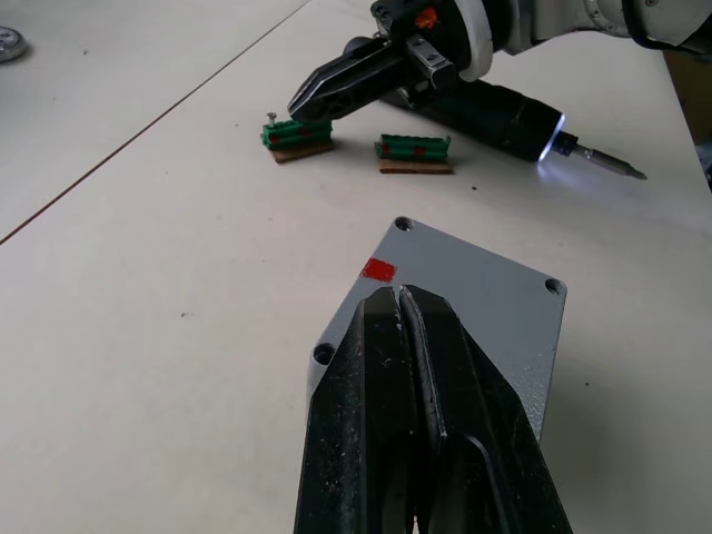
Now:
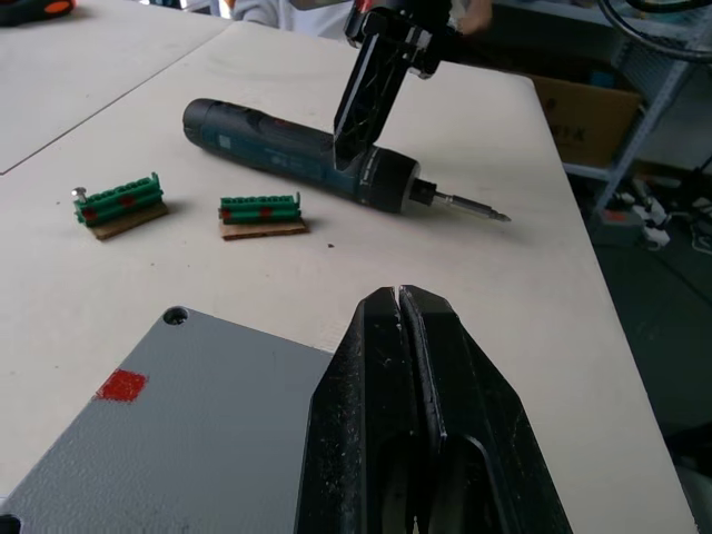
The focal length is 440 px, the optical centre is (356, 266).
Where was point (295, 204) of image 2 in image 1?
[445, 146]
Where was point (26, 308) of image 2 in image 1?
[233, 214]
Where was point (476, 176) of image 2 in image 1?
[607, 134]
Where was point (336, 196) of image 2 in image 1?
[476, 142]
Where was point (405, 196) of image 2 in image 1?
[547, 146]
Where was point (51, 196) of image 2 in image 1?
[231, 121]
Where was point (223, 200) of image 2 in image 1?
[383, 136]
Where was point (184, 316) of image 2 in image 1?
[408, 226]
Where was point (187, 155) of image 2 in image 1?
hidden
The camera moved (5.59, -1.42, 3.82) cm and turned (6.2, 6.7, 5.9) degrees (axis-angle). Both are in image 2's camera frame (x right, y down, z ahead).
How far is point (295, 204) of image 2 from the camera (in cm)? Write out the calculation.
Same point in image 1: (445, 146)
Lens distortion: small
Without the rotation = (445, 146) rotated by (-6.2, -6.7, -5.9) degrees = (381, 192)
Disparity in x = 381 − 295 = 86 px
Pixels from centre = 381 − 356 = 25 px
Depth = (focal length × move right − pixels from centre × move ahead) / disparity = (440 × 5.59 − 25 × 3.82) / 86 = (2459.6 − 95.5) / 86 = 2364.1 / 86 = 27.5 cm
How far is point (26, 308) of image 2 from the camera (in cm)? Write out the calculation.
Same point in image 1: (233, 214)
Lens distortion: small
Without the rotation = (233, 214) rotated by (-6.2, -6.7, -5.9) degrees = (174, 277)
Disparity in x = 174 − 26 = 148 px
Pixels from centre = 174 − 356 = -182 px
Depth = (focal length × move right − pixels from centre × move ahead) / disparity = (440 × 5.59 − (-182) × 3.82) / 148 = (2459.6 − (-695.24)) / 148 = 3154.84 / 148 = 21.3 cm
